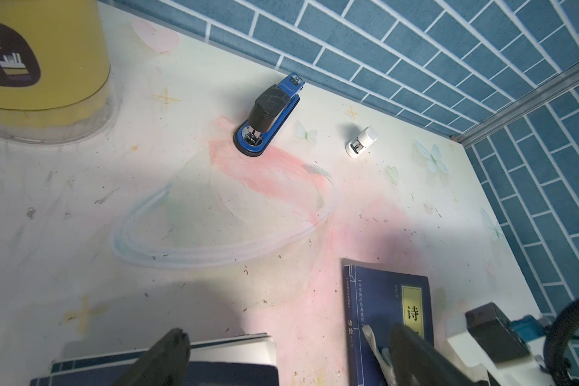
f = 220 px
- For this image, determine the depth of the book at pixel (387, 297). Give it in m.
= 0.271
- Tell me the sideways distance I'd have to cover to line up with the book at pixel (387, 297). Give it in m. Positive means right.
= 0.123
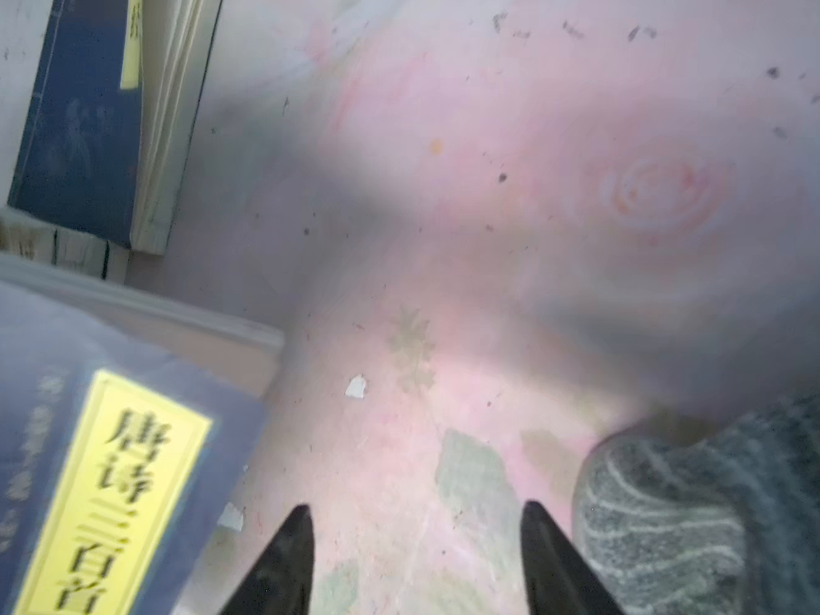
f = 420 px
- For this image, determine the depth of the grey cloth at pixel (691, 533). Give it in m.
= 0.138
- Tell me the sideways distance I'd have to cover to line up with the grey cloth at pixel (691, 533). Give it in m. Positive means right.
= 0.096
